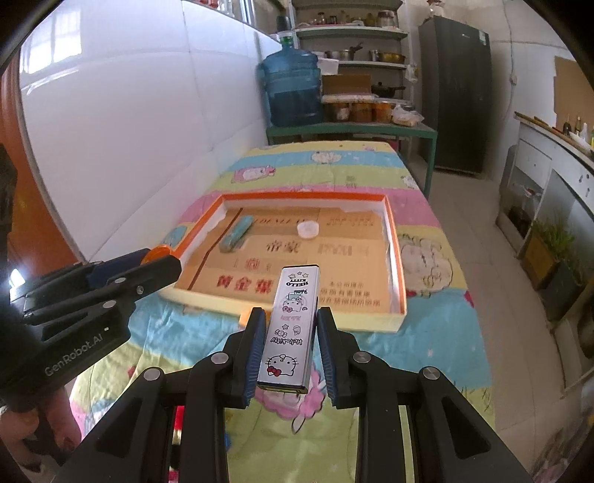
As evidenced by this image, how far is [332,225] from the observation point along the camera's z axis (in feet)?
1.132

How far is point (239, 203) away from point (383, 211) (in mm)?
261

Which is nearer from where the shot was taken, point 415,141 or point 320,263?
point 320,263

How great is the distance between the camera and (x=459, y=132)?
1377mm

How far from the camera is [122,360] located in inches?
8.14

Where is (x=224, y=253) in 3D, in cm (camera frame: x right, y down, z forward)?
(-10.1, -0.2, 32.5)

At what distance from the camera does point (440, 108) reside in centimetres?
129.7

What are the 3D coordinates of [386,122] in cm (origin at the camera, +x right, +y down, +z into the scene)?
(44.5, -63.1, 89.9)

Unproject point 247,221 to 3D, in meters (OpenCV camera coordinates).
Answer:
(-0.073, -0.053, 0.364)

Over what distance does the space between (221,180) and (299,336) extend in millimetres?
550

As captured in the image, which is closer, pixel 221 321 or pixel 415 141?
pixel 221 321

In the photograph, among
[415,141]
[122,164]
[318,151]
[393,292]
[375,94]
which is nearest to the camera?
[393,292]

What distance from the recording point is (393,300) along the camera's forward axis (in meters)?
0.234

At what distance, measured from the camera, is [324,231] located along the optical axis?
334 mm

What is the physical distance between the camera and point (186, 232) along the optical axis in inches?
15.56

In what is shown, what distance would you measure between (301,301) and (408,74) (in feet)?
7.086

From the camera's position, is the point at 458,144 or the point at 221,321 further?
the point at 458,144

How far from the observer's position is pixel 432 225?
327mm

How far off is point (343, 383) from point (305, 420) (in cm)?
13.2

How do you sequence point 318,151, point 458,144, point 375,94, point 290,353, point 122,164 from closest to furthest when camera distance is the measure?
1. point 290,353
2. point 122,164
3. point 318,151
4. point 375,94
5. point 458,144

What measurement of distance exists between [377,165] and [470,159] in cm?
184.5

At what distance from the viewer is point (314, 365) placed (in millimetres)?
198

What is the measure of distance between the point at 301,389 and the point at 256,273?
0.686 feet
